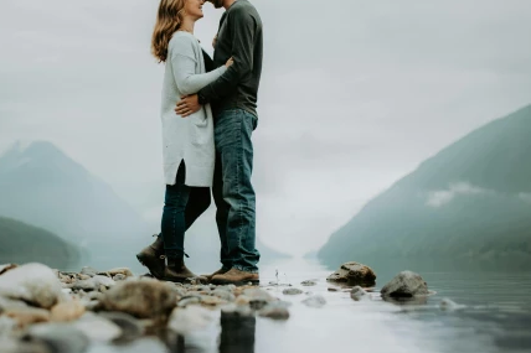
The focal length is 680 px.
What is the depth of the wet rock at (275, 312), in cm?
411.7
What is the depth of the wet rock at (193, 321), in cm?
344.3
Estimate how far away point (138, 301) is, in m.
3.48
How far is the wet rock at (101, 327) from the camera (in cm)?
312.9
